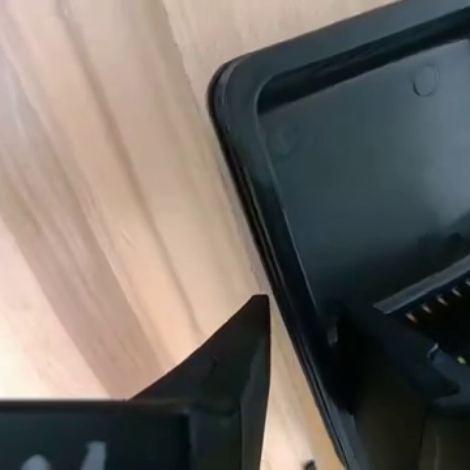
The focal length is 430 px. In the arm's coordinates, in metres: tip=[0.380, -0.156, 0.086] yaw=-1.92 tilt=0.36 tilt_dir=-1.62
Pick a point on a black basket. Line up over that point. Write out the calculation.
Black basket: at (456, 132)
Where the gripper would land: (239, 242)
Gap right in the picture ≈ 0.096 m
Gap up in the picture ≈ 0.043 m
Picture right, in the arm's axes = (cos(yaw), sin(yaw)) = (cos(-1.92), sin(-1.92)) = (-0.342, -0.940)
Picture up, in the arm's axes = (-sin(yaw), cos(yaw)) = (0.940, -0.342)
Move = gap right × picture right + gap up × picture up = 0.096 × (-0.342, -0.940) + 0.043 × (0.940, -0.342) = (0.008, -0.105) m
Target = tip + move = (0.380, -0.156) + (0.008, -0.105) = (0.388, -0.261) m
Length of the move = √(0.008² + (-0.105)²) = 0.105 m
Lined up already (within 0.02 m)? 0.105 ≥ 0.02, so no
